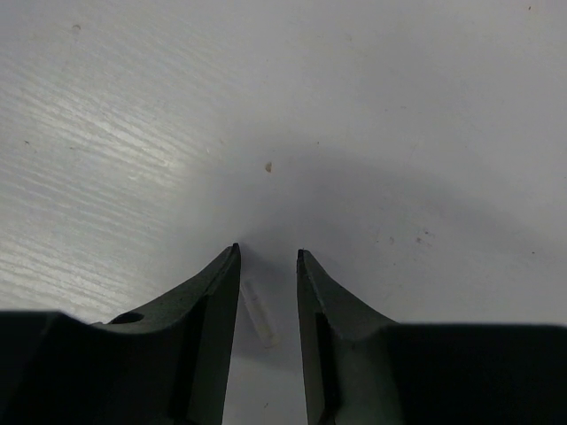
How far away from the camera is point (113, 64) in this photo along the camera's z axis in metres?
0.136

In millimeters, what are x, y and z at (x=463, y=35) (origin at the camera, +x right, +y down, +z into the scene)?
(85, -83, 160)

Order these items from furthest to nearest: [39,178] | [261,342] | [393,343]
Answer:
[261,342] > [39,178] > [393,343]

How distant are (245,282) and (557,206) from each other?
6.48 inches

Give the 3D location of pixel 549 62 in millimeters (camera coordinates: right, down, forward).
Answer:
(132, -75, 169)

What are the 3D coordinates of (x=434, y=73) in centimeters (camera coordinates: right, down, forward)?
(7.1, -6.5, 15.9)

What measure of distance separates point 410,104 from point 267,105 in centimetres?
6.6

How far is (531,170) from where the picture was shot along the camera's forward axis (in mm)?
173

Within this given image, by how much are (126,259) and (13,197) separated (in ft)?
0.160

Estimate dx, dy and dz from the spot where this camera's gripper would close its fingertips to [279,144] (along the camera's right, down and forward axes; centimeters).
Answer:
(0.5, -4.8, 0.1)

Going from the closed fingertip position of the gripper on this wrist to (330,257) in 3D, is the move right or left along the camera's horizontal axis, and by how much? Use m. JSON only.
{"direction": "right", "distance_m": 0.028}

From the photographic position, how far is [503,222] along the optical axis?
17.3 centimetres

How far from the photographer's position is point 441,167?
0.165 m

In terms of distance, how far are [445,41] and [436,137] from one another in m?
0.044

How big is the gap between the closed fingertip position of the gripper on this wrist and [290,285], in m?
0.019

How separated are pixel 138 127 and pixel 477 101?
155 millimetres

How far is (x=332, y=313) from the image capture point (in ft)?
0.263

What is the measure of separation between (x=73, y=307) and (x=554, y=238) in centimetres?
23.4

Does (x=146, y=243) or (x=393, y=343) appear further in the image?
(x=146, y=243)

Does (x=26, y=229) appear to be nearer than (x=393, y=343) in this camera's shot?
No

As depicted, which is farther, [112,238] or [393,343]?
[112,238]

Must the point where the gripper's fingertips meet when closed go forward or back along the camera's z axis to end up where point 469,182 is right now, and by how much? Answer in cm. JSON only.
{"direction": "forward", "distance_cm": 1.9}

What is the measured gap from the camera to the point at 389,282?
166 millimetres

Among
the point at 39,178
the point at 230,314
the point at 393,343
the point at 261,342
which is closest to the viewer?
the point at 393,343

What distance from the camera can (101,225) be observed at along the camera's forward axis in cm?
14.2

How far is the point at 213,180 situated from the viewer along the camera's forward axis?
0.147 metres

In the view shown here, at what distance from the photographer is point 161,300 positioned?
0.088m
